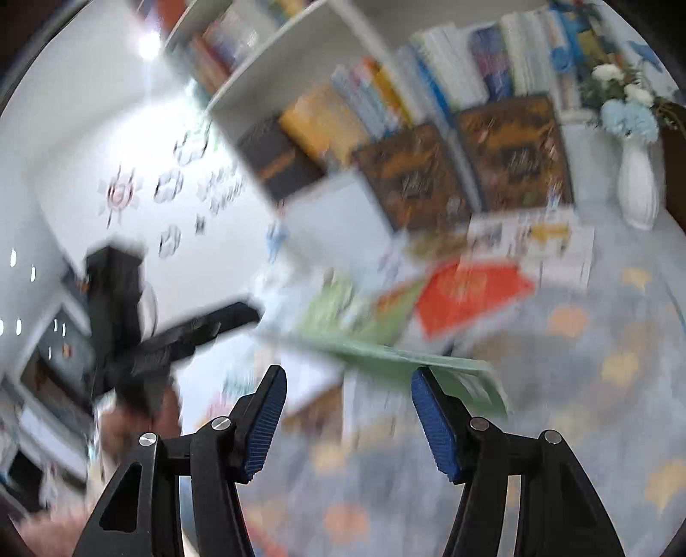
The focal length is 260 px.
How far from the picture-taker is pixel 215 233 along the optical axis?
5.483 feet

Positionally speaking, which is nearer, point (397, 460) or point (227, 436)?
point (227, 436)

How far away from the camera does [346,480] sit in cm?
23.6

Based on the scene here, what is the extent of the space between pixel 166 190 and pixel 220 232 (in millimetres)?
527

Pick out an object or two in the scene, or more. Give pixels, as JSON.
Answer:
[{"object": "table", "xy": [600, 334]}]

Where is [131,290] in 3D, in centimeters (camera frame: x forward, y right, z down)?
(18.2, -19.5, -1.3)

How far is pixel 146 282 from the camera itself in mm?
1284

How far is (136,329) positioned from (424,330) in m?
0.32

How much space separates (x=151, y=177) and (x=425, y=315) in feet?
6.26

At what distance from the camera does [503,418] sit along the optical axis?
201mm

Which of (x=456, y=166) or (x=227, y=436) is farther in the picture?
(x=456, y=166)

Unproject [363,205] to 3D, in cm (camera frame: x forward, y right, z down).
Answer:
(58.7, 4.0, -23.1)

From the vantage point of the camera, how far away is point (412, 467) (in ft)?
0.71

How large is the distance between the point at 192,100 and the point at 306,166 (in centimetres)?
182.2

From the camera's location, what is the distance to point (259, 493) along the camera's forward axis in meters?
0.26

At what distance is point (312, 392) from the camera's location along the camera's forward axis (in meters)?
0.34

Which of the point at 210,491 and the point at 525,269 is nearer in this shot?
the point at 210,491

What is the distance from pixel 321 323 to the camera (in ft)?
1.45
